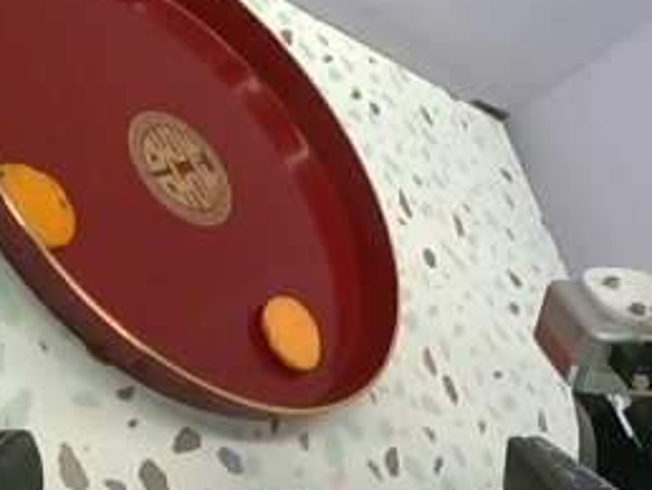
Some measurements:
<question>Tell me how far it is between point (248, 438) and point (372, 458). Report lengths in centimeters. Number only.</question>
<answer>9.5</answer>
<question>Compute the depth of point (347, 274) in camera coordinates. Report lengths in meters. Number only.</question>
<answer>0.596</answer>
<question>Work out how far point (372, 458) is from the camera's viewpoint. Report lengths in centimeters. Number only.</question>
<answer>52.9</answer>
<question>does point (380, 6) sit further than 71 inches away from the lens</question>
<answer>no</answer>
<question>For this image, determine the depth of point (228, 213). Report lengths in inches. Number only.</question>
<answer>21.2</answer>
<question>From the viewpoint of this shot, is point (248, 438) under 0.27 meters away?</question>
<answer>no</answer>
